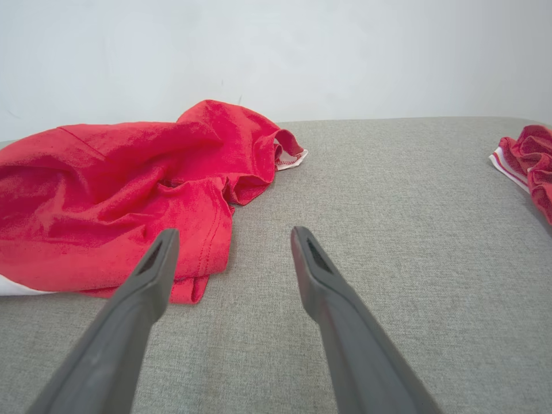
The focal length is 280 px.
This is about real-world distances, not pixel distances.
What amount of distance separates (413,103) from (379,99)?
0.065 meters

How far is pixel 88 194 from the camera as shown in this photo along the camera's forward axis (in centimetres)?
21.6

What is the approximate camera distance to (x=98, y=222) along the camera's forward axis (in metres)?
0.205

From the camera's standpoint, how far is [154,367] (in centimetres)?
14.8

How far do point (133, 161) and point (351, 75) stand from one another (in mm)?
472

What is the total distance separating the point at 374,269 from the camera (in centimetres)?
19.5

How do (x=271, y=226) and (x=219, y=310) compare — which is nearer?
(x=219, y=310)

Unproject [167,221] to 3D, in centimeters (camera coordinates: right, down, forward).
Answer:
(-8.9, 1.2, 22.0)

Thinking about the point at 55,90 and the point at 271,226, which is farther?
the point at 55,90

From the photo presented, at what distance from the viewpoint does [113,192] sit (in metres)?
0.228

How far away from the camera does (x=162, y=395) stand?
0.452ft

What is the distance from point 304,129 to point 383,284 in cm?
26.9

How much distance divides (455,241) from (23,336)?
31.0 cm

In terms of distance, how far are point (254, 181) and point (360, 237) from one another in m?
0.101

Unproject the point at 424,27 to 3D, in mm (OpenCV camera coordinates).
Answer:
(251, -306, 521)

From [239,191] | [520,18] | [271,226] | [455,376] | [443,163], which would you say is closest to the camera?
[455,376]

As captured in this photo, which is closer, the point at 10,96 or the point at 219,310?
the point at 219,310

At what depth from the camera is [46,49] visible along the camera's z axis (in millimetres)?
541

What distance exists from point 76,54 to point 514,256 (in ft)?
2.470

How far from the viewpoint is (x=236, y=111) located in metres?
0.279

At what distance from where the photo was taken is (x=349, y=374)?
63 millimetres

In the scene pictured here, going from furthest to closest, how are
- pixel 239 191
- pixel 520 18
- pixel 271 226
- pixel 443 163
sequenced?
pixel 520 18
pixel 443 163
pixel 239 191
pixel 271 226

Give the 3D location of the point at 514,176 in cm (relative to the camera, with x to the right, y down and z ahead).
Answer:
(22.0, -2.8, 28.0)
